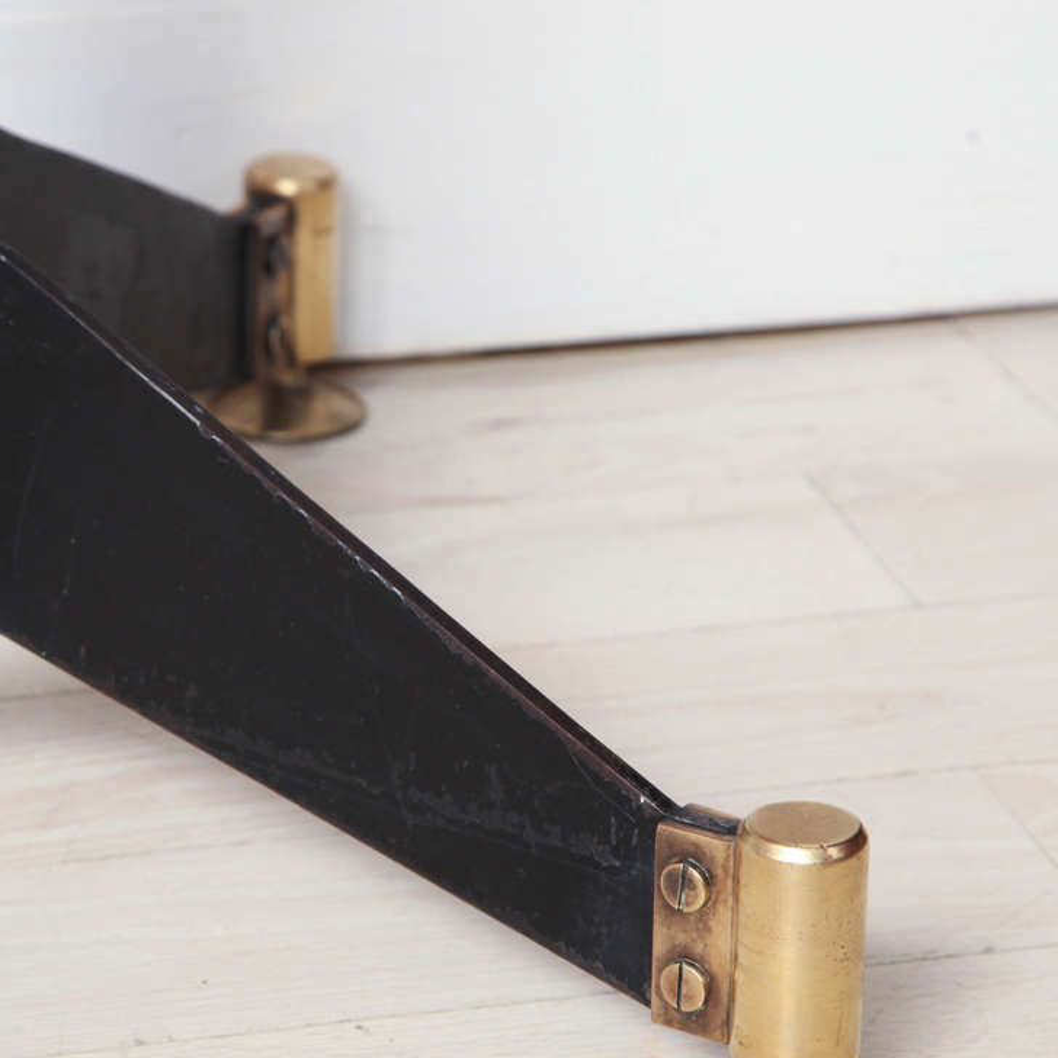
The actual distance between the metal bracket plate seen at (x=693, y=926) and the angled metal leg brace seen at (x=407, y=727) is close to 7.1 centimeters.
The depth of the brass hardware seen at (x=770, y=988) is 71.9 centimeters.
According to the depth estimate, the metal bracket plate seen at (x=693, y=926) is 73.4 centimeters from the camera.
